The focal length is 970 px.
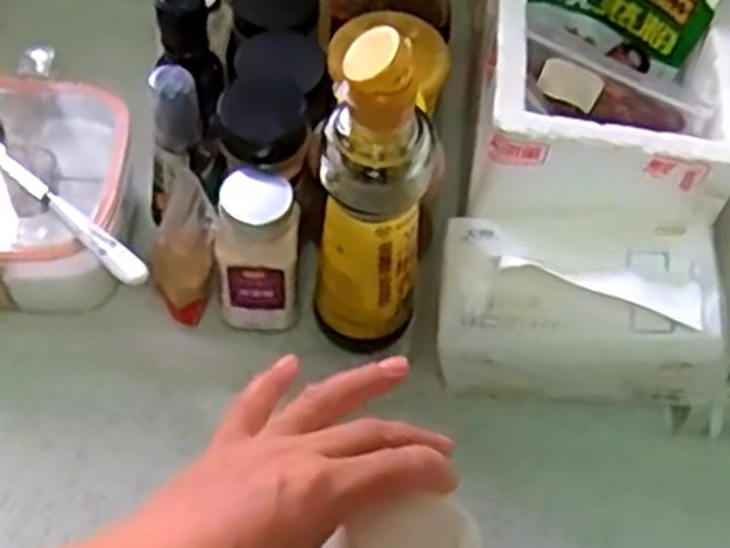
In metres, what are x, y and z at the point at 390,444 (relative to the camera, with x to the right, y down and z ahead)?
(0.010, 0.068, 0.387)

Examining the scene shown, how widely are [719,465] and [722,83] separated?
9.21 inches

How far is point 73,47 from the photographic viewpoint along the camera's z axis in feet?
2.807

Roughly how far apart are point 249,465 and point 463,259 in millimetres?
261

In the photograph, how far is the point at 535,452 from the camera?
2.016ft

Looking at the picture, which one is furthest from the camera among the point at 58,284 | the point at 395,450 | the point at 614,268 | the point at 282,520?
the point at 58,284

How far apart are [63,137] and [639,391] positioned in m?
0.396

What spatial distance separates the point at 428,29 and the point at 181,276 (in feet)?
0.759

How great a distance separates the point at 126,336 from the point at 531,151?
0.284m

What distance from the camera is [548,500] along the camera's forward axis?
604 mm

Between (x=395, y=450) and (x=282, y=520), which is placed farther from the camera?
(x=395, y=450)

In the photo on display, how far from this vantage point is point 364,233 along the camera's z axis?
533mm

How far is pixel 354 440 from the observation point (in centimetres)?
37.9

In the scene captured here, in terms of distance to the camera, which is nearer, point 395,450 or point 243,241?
point 395,450

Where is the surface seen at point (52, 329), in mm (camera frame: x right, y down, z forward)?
(-204, 36, 633)

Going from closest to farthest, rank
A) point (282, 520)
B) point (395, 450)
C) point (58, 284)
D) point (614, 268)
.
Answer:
1. point (282, 520)
2. point (395, 450)
3. point (614, 268)
4. point (58, 284)

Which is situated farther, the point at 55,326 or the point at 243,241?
the point at 55,326

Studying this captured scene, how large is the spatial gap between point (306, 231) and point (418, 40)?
14.8 centimetres

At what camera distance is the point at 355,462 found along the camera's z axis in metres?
0.364

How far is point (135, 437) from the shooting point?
60.5 cm

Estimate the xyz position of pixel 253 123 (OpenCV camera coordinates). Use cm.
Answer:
(-6.5, -8.7, 56.6)

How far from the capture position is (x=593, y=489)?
1.995ft

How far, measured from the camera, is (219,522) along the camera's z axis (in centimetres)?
34.2
